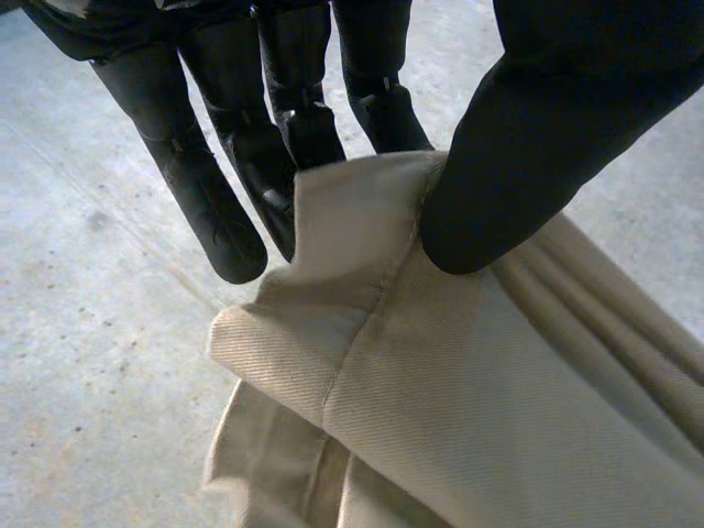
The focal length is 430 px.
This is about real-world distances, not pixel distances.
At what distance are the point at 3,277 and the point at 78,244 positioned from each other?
130 millimetres

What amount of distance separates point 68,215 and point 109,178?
10.8 centimetres

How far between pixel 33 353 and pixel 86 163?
1.354 feet

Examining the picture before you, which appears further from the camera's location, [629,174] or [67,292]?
[629,174]

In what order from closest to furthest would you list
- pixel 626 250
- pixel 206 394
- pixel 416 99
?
pixel 206 394
pixel 626 250
pixel 416 99

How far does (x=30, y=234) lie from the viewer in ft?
2.642

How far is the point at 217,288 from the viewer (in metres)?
0.777

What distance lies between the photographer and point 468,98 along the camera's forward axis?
1.073 meters

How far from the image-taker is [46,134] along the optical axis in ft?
3.049

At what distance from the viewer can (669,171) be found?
996 mm

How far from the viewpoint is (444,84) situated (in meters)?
1.096

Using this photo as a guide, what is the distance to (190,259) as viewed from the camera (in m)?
0.802

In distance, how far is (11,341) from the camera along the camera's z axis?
27.76 inches

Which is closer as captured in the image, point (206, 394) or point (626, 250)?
point (206, 394)

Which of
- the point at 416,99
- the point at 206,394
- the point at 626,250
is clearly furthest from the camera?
the point at 416,99

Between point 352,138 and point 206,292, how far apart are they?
0.478 metres

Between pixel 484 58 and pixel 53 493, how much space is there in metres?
1.298

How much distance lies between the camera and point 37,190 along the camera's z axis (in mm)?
856

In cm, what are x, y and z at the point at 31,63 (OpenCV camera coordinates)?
(-78.2, -49.7, 104.0)

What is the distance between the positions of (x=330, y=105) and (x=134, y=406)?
76.5 cm

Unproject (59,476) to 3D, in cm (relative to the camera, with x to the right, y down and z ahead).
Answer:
(-42.1, 30.0, 61.4)

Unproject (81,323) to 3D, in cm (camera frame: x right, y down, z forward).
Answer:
(-46.0, 9.6, 72.7)

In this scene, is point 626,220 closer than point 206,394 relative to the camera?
No
